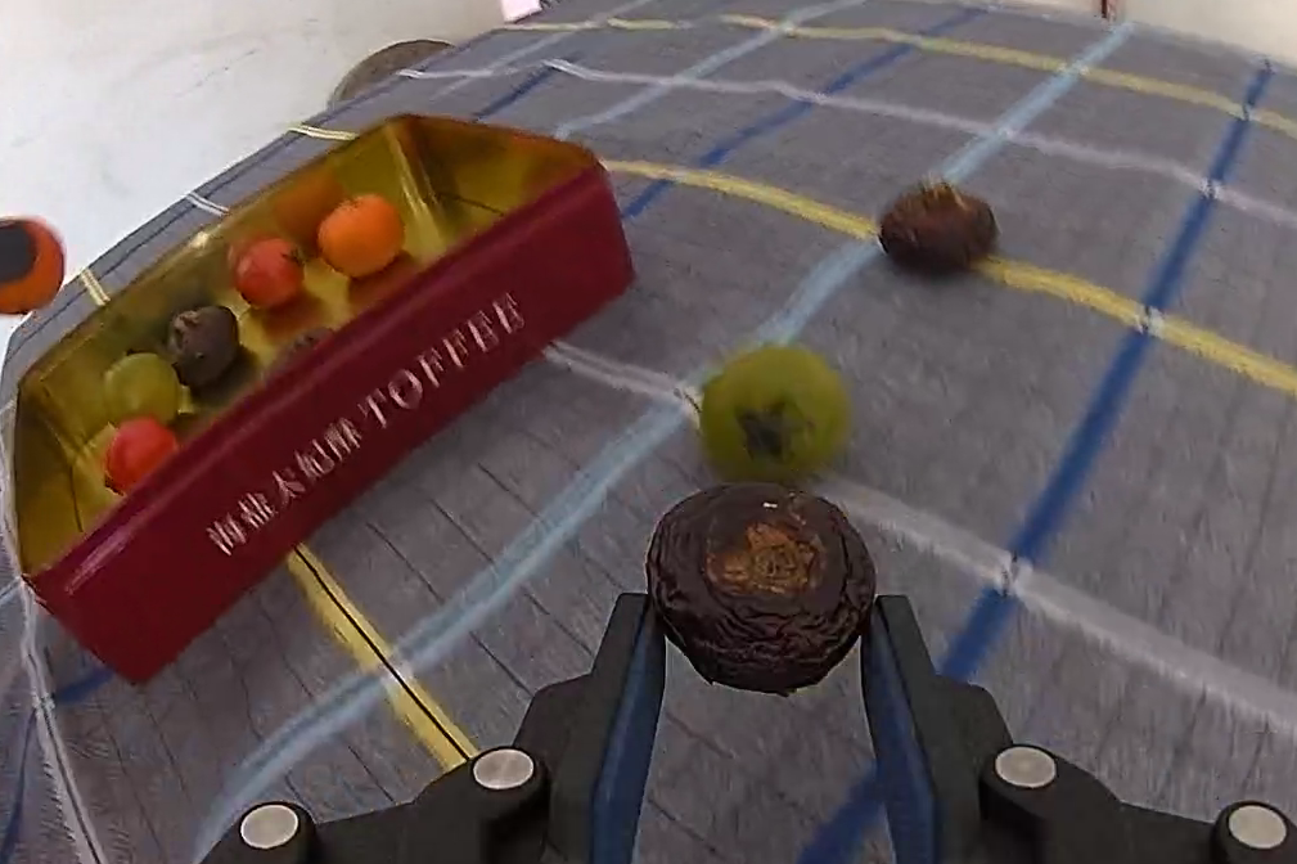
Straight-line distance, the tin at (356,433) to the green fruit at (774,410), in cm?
about 12.8 cm

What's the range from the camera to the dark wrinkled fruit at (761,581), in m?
about 0.115 m

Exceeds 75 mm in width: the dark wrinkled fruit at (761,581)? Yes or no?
no

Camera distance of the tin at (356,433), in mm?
about 215 mm

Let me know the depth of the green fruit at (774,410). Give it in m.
about 0.185 m

